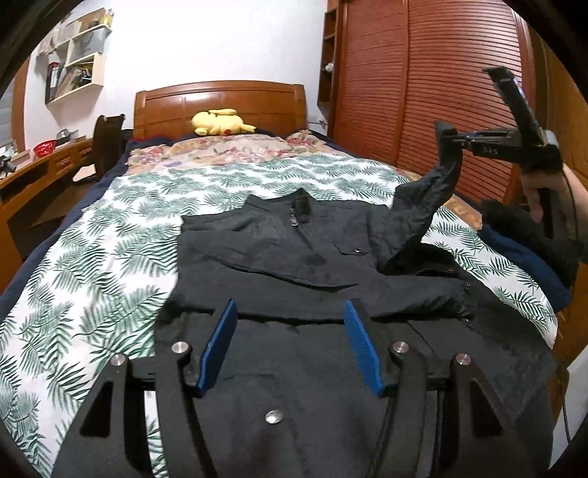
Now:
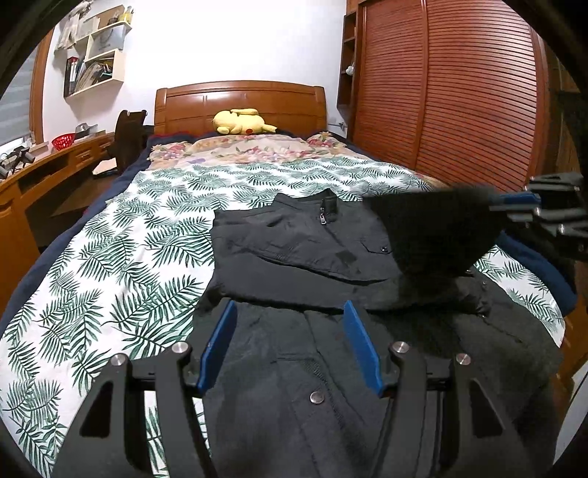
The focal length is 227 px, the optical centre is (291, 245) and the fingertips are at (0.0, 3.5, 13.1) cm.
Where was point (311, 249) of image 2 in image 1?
[277, 254]
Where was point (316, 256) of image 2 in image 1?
[281, 262]
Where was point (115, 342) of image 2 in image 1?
[84, 354]
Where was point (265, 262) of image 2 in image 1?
[228, 270]
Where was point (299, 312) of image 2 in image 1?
[260, 323]
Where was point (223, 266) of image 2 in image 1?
[183, 276]
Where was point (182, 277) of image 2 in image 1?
[146, 287]
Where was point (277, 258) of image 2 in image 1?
[240, 265]
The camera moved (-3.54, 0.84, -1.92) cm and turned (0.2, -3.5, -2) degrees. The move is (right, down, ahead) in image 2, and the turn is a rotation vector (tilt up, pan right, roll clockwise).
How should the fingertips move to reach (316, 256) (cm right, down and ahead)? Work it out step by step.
In image 1: (281, 262)
Lens distortion: small
Without the rotation = (281, 262) rotated by (-0.2, 3.5, 2) degrees = (294, 263)
Parallax in x = 294 - 316 = -22 px
Pixels from centre = 294 - 291 = 3 px
Depth = (focal length * move right - pixels from centre * move ahead) / parallax = (227 * (-3.54) - 3 * (-1.92)) / (-22) = (-803.58 - (-5.76)) / (-22) = -797.82 / (-22) = 36.3 cm
Right of the camera = (x - centre x) * depth / focal length = (316 - 291) * 36.3 / 227 = 4.0 cm
Down from the camera = (y - centre y) * depth / focal length = (256 - 245) * 36.3 / 227 = 1.8 cm
Offset = (right, down, depth) - fingertips = (4.0, 1.8, 36.3) - (0.0, 3.5, 13.1) = (4.0, -1.7, 23.2) cm
Would the fingertips close on that exact spot? no
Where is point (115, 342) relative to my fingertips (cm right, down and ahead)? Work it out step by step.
In image 1: (84, 354)
Lens distortion: too large to triangulate
Depth by eye: about 20.6 cm
Right of the camera: about -22.7 cm
Down from the camera: about 12.6 cm
Offset = (right, down, depth) - fingertips = (-22.7, 12.6, 20.6) - (0.0, 3.5, 13.1) = (-22.7, 9.1, 7.5) cm
Would the fingertips close on that exact spot? no
